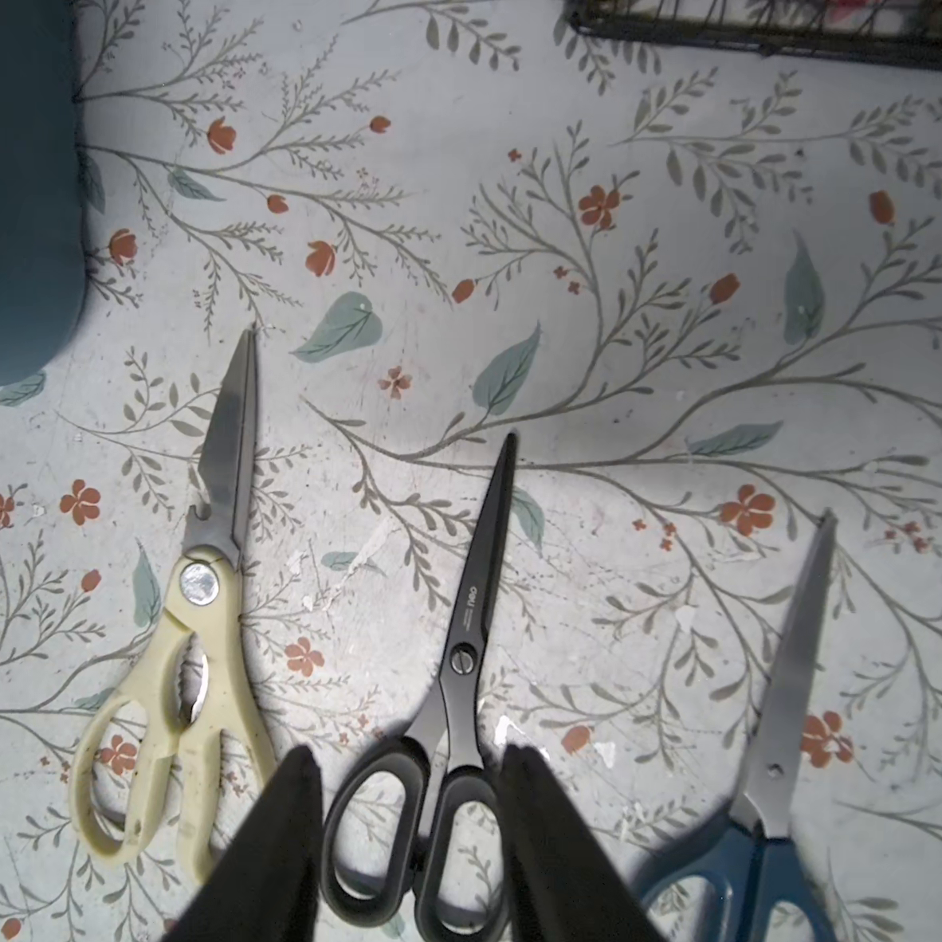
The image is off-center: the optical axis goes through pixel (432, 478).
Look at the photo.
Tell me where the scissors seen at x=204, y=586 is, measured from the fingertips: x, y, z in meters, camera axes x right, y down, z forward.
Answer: (-0.078, -0.011, 0.100)
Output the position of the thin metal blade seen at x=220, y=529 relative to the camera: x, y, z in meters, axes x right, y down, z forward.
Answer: (-0.073, 0.021, 0.198)
